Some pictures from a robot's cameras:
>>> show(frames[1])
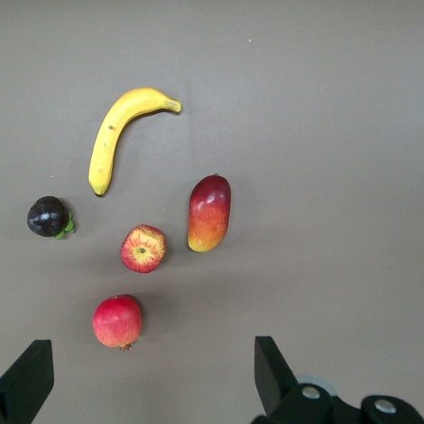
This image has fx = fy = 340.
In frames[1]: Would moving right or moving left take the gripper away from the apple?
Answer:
Right.
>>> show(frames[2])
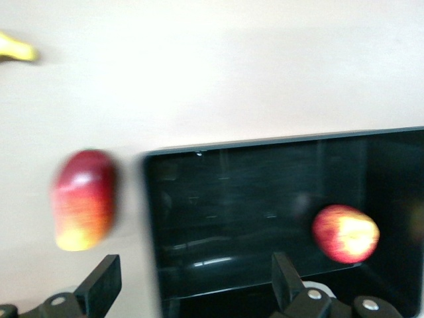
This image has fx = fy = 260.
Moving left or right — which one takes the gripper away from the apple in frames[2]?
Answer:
Left.
